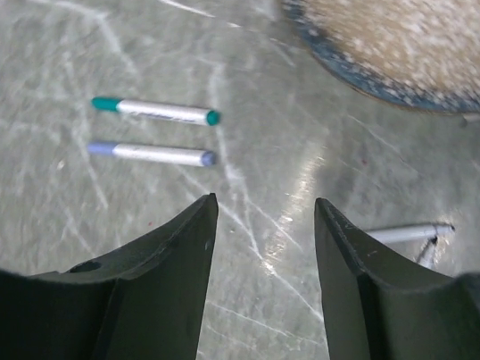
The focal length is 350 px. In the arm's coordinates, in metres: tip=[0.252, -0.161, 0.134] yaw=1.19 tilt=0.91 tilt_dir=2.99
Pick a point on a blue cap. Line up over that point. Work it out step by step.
Blue cap: pixel (208, 157)
Spot straight below the gripper: (318, 186)
Offset right in the picture: about -0.090 m
Offset up in the picture: about 0.021 m
Picture right, in the arm's axes = (cos(yaw), sin(yaw)) = (cos(1.19), sin(1.19)) = (0.372, 0.928)
Picture up, in the arm's axes = (-sin(yaw), cos(yaw)) = (-0.928, 0.372)
Move = offset right * picture right + offset up * picture up = -0.090 * (0.372, 0.928) + 0.021 * (-0.928, 0.372) = (-0.053, -0.076) m
New position = tip + move = (0.252, -0.161) + (-0.053, -0.076) = (0.199, -0.237) m
Length of the move = sqrt((-0.053)^2 + (-0.076)^2) = 0.093 m
Already lined up (within 0.02 m)? 0.093 >= 0.02, so no
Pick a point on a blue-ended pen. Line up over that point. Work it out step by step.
Blue-ended pen: pixel (165, 154)
Spot straight below the gripper: (318, 186)
Offset right in the picture: about -0.130 m
Offset up in the picture: about 0.023 m
Picture right, in the arm's axes = (cos(yaw), sin(yaw)) = (cos(1.19), sin(1.19)) = (0.372, 0.928)
Picture up, in the arm's axes = (-sin(yaw), cos(yaw)) = (-0.928, 0.372)
Move = offset right * picture right + offset up * picture up = -0.130 * (0.372, 0.928) + 0.023 * (-0.928, 0.372) = (-0.070, -0.112) m
New position = tip + move = (0.252, -0.161) + (-0.070, -0.112) = (0.182, -0.273) m
Length of the move = sqrt((-0.070)^2 + (-0.112)^2) = 0.132 m
Already lined up (within 0.02 m)? 0.132 >= 0.02, so no
